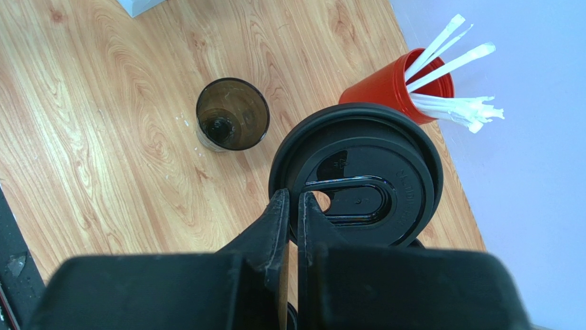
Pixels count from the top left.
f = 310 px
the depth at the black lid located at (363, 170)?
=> Roughly 0.146 m from the viewpoint.
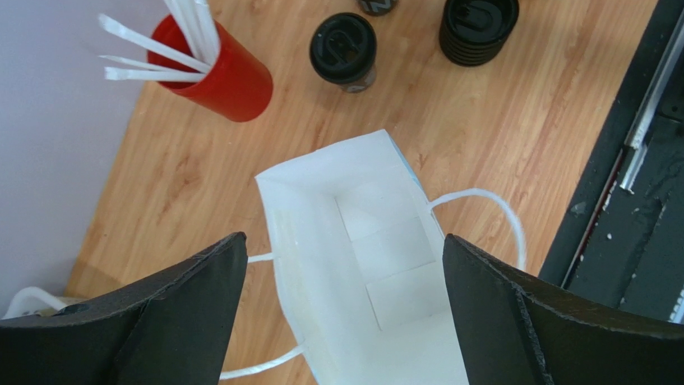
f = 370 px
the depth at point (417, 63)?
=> Roughly 0.538 m from the viewpoint.
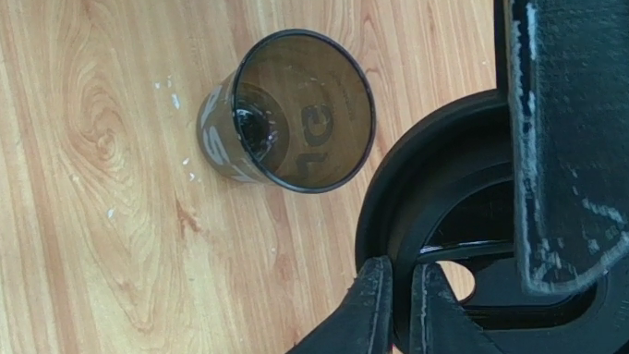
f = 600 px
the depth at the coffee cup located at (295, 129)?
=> Roughly 0.409 m from the viewpoint.
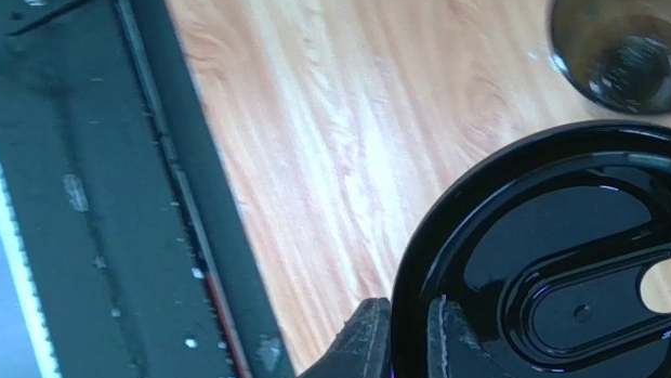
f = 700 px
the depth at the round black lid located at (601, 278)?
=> Roughly 0.147 m from the viewpoint.
